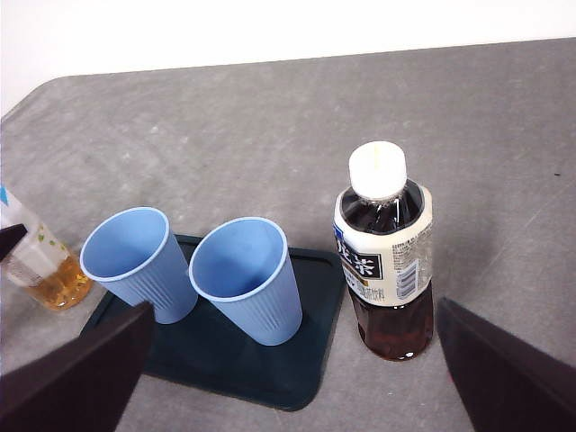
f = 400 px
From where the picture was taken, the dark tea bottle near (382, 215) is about 23 centimetres away.
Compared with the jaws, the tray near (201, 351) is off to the left.
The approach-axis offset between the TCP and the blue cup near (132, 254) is 27 centimetres.
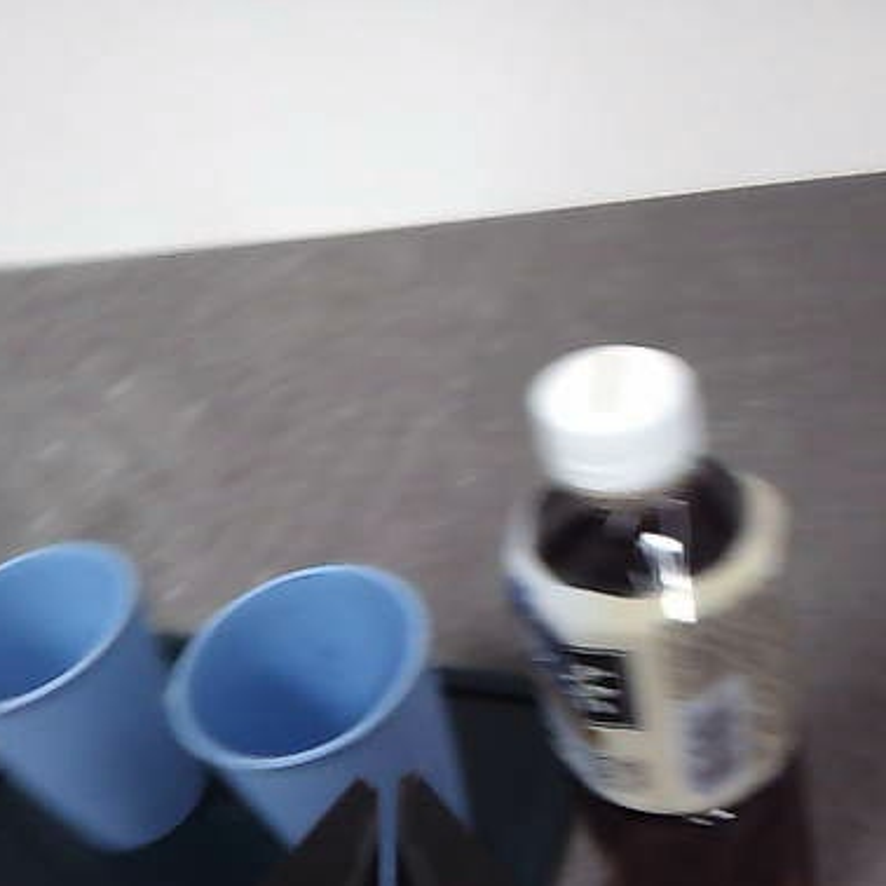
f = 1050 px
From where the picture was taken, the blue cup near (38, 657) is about 42 centimetres away.
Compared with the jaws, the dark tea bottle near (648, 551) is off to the right.
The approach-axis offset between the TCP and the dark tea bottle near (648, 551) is 11 centimetres.
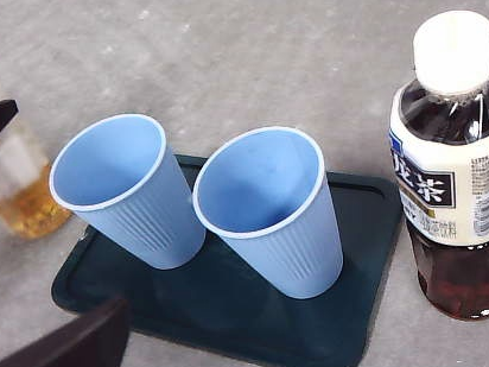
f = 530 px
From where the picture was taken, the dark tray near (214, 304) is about 40 centimetres away.
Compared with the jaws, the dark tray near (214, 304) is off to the left.
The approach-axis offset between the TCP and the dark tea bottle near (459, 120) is 11 centimetres.
